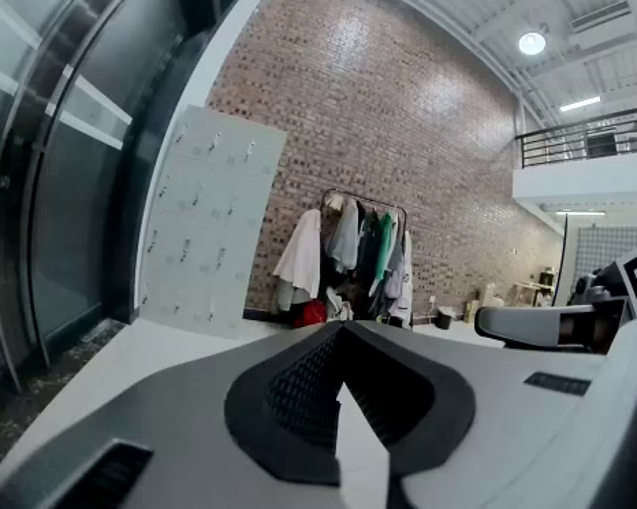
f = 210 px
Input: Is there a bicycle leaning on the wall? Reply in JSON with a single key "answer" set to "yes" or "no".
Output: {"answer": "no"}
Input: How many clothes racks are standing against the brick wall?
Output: There is one clothes rack against the brick wall.
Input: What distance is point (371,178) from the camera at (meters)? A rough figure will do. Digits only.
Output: 2.3
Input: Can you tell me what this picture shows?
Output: It shows a wide-angle view of a high-ceilinged indoor space with a brick wall, a rack of hanging clothes, a pale block of lockers and a dark gripper in the foreground.
